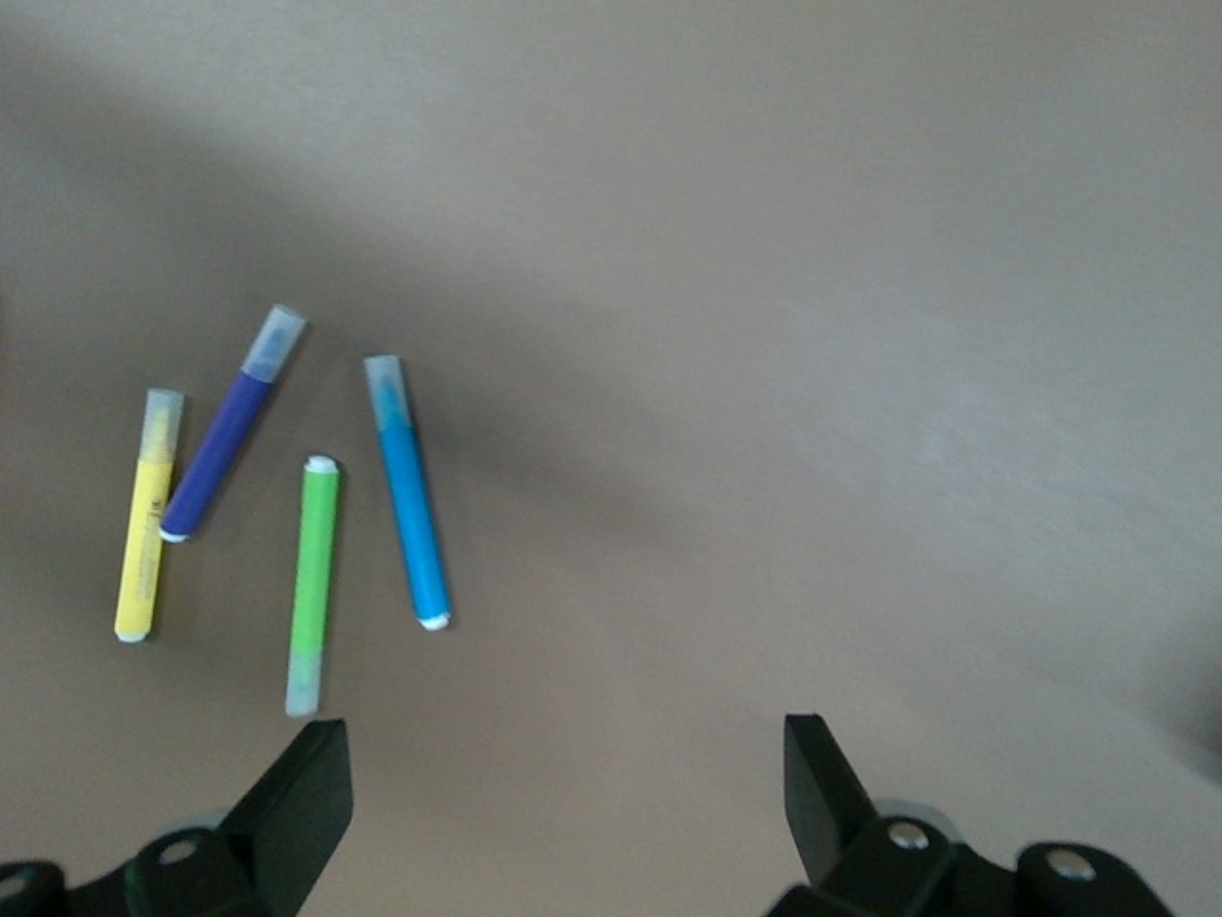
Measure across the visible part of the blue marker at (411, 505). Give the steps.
True size ≈ 13.2 cm
Edges: (381, 355), (436, 628)
Size in the image = √((436 - 381)² + (628 - 355)²) = 278 px
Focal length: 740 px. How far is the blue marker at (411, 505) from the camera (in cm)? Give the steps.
Depth = focal length · true size / size in the image = 740 · 13.2 / 278 = 35.1 cm
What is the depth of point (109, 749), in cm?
39.6
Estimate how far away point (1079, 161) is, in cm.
30.6
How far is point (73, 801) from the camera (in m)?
0.403
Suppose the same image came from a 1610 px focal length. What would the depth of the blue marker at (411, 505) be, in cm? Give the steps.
Depth = focal length · true size / size in the image = 1610 · 13.2 / 278 = 76.4 cm
